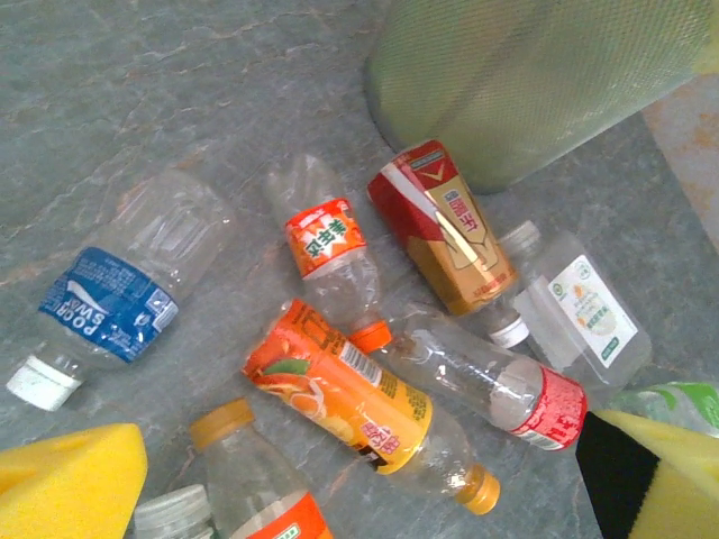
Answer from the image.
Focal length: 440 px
Input: Camera distance of the white cap at (38, 384) in millimetres? Just the number.
Output: 240
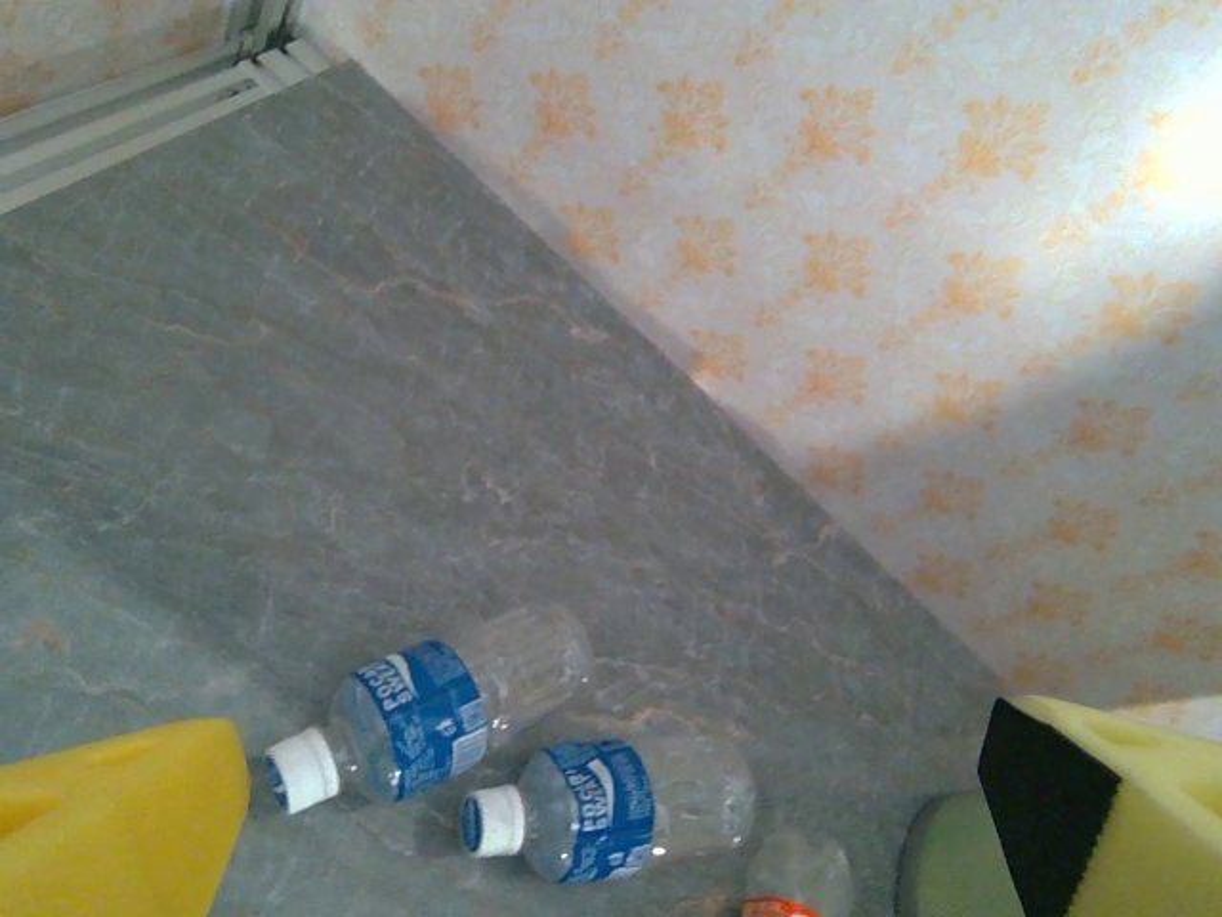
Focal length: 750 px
Input: Camera distance of the white cap at (302, 772) in millimetres? Just the number.
Output: 313
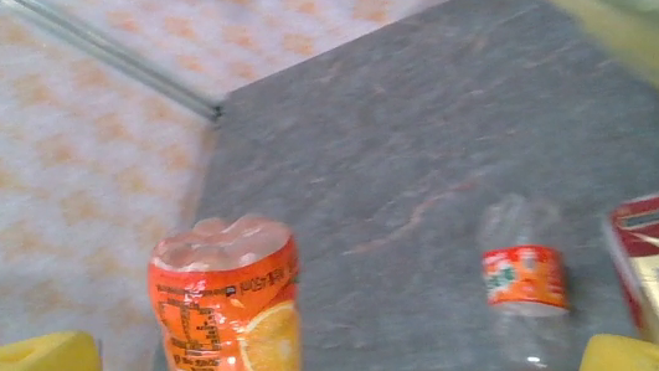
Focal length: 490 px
Input: Camera distance of the orange juice bottle at (222, 279) in millimetres? Just the number.
Output: 190
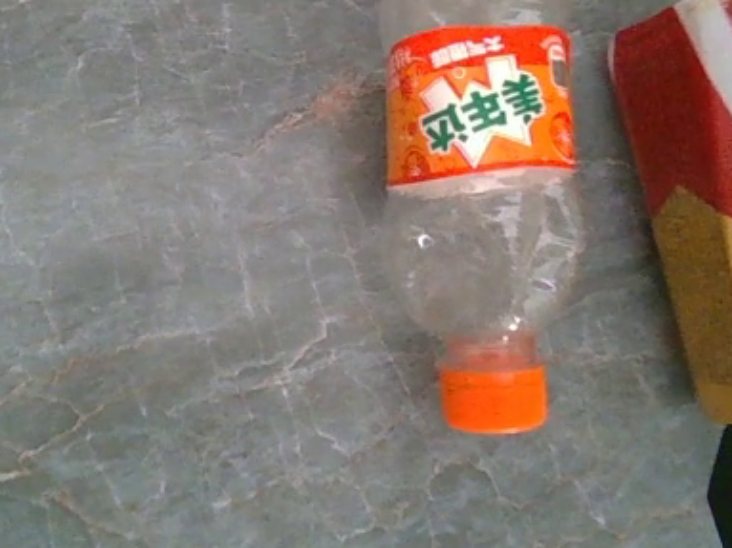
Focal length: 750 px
Input: Camera distance of the orange cap at (482, 401) in millimetres? Just the number.
Output: 210
